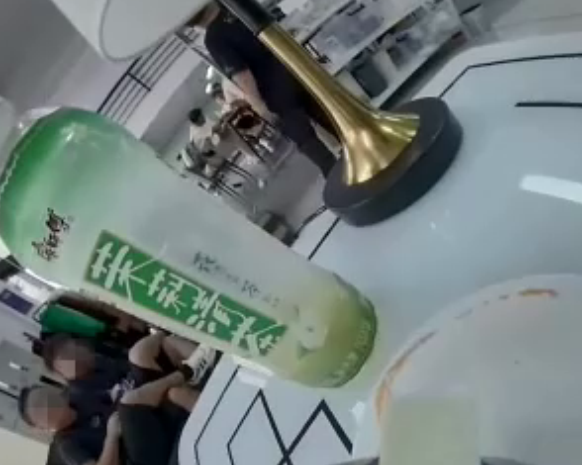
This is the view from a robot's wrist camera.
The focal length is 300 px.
### what depth is the spot at pixel (460, 115) at
Measure in cm. Answer in JSON.
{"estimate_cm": 23.1}

### Need depth of the spot at pixel (541, 212) from the camera. Measure in cm. Answer in JSON.
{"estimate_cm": 11.7}

### Now determine: the spot at pixel (169, 369) or the spot at pixel (579, 93), which is farther from the camera? Answer in JSON.
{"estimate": "spot at pixel (169, 369)"}

### Estimate how far from the lens the spot at pixel (557, 107) is. Measure in cm. Answer in JSON.
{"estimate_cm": 15.4}

### What distance separates the spot at pixel (371, 371) from the camera, in cm? Answer in JSON.
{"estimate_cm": 14.6}

### distance from the spot at pixel (579, 93) to the spot at pixel (335, 347), in cm? Answer in JSON.
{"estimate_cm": 23.8}

### Please report the distance between the lens and the spot at pixel (335, 347). Measure in cm. Answer in JSON.
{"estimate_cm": 15.2}

### Measure the straight-line distance from the spot at pixel (460, 115) to the spot at pixel (371, 371). Measure in cm. Answer in JSON.
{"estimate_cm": 22.1}

